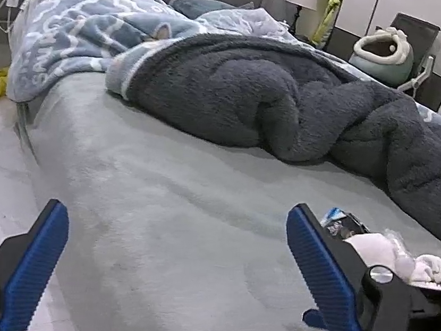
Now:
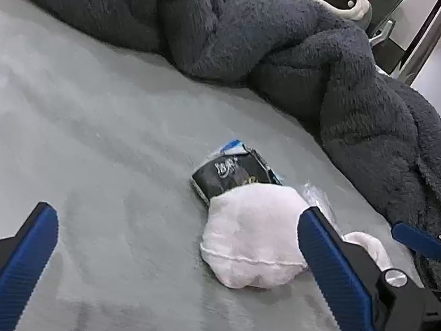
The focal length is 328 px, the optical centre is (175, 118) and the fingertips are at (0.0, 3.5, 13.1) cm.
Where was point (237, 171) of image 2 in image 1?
[342, 229]
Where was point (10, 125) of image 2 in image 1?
[186, 224]
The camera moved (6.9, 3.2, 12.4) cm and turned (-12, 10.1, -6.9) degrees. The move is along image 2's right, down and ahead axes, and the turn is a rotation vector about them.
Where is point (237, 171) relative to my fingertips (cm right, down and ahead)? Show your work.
In image 1: (342, 229)
Lens distortion: too large to triangulate
Estimated depth: about 24.9 cm
Right of the camera = (x - centre x) * depth / focal length = (237 - 175) * 24.9 / 328 = 4.7 cm
Down from the camera = (y - centre y) * depth / focal length = (171 - 118) * 24.9 / 328 = 4.0 cm
From the fingertips = (right, down, depth) - fingertips = (4.7, 4.0, 24.9) - (0.0, 3.5, 13.1) = (4.7, 0.5, 11.8) cm
Between the fingers? no
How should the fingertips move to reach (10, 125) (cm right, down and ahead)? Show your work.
In image 1: (186, 224)
Lens distortion: too large to triangulate
Estimated depth: about 23.6 cm
Right of the camera: about -13.0 cm
Down from the camera: about 0.6 cm
From the fingertips = (right, down, depth) - fingertips = (-13.0, 0.6, 23.6) - (0.0, 3.5, 13.1) = (-13.0, -2.9, 10.5) cm
Between the fingers? no
